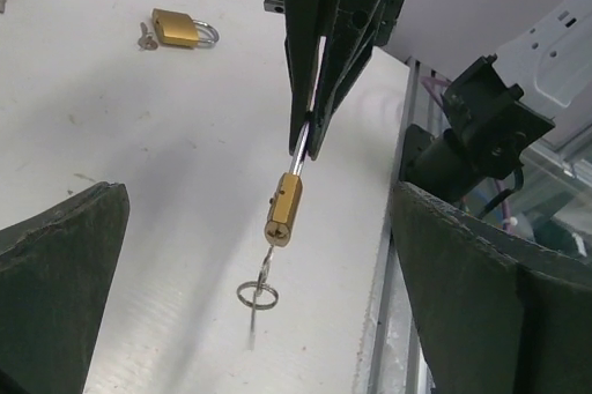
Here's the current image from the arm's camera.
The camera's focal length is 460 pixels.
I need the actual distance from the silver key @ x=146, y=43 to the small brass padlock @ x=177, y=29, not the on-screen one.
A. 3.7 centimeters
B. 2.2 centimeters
A
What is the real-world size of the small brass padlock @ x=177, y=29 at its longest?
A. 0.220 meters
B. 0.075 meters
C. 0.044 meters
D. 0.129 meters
B
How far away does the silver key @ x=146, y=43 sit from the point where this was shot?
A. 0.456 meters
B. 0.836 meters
A
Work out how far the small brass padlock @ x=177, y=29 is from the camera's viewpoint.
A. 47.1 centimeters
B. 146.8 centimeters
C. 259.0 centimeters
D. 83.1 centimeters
A
